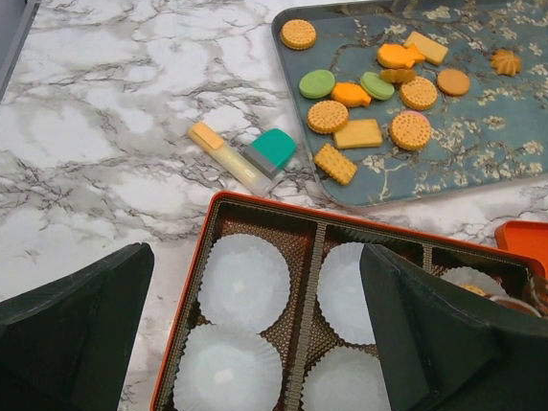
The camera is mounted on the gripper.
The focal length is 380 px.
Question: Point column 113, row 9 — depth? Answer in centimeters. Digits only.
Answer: 51.6

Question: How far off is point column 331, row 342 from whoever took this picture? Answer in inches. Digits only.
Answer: 13.7

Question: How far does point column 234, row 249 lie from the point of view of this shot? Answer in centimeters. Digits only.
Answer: 37.6

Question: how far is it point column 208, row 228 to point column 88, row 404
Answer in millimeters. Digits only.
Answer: 257

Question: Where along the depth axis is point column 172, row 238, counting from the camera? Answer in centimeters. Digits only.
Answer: 39.0

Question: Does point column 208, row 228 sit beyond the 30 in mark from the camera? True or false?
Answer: false

